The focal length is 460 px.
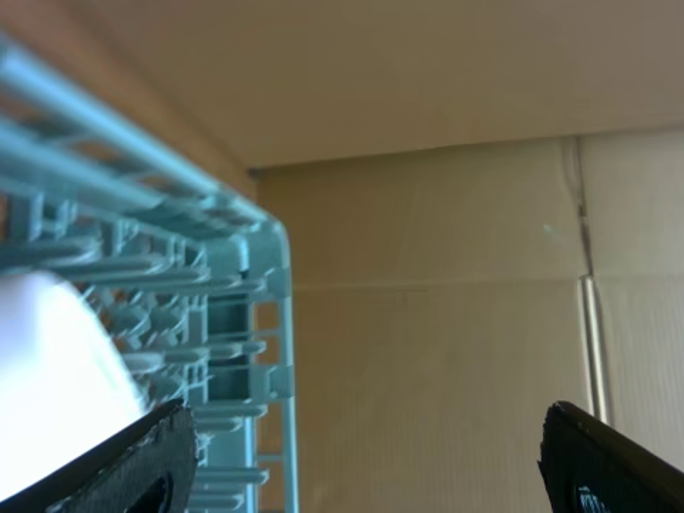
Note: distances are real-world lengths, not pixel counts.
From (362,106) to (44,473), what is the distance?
0.404 meters

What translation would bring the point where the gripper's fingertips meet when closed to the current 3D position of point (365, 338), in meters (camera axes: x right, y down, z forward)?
(0.028, 0.079, 0.544)

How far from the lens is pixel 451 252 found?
622 millimetres

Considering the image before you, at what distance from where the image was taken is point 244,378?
0.459m

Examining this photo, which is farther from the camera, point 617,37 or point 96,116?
point 617,37

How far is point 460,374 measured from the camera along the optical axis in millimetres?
604

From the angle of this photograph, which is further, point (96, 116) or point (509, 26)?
point (509, 26)

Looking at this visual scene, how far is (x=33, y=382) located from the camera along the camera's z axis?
0.524 feet

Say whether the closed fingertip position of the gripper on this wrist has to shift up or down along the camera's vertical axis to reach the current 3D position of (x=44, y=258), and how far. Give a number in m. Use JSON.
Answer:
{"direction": "up", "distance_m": 0.033}

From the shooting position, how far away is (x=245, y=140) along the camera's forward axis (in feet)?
1.773

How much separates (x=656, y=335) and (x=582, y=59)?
14.29 inches

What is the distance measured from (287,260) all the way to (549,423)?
1.300 feet

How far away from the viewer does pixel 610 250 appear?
1.882ft

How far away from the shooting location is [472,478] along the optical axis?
1.919 ft

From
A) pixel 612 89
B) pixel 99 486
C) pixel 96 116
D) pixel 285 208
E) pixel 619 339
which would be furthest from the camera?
pixel 285 208

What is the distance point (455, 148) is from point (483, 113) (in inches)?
5.70

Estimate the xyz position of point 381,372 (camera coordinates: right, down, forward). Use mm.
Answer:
(54, 158, 629)

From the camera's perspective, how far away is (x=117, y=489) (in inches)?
2.71

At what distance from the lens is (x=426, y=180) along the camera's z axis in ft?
2.109

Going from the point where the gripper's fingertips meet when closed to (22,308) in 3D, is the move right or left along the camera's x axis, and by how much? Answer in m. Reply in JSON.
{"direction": "left", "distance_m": 0.118}

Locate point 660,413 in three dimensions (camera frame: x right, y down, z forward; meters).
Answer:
(0.389, 0.193, 0.539)

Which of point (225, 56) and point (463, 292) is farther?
point (463, 292)

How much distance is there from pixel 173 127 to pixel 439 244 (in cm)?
35.9

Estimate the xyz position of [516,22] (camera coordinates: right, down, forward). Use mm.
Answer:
(136, -183, 350)

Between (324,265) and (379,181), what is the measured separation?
0.472 feet

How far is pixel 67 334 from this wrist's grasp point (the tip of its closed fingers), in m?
0.136

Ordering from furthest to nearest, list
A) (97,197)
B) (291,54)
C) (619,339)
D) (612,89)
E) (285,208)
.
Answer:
1. (285,208)
2. (619,339)
3. (612,89)
4. (291,54)
5. (97,197)
